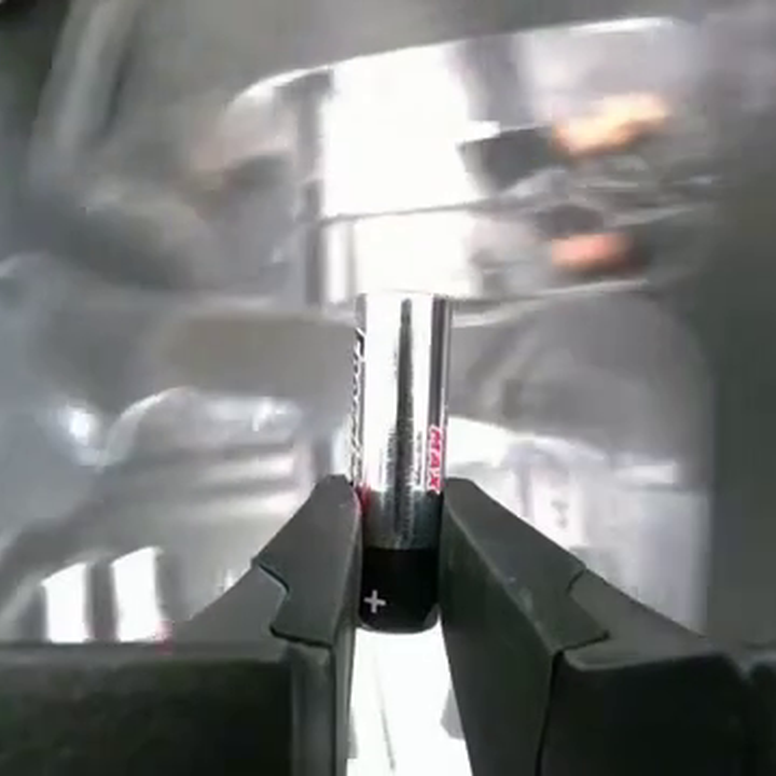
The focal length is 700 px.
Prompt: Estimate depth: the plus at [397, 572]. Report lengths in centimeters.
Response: 9.9 cm

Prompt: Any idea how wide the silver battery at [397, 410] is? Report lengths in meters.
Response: 0.014 m

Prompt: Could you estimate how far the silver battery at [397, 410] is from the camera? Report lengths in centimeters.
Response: 10.3 cm

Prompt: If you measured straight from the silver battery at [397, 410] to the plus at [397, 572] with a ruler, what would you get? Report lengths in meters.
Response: 0.023 m

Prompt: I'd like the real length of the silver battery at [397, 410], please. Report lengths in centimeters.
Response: 5.0 cm

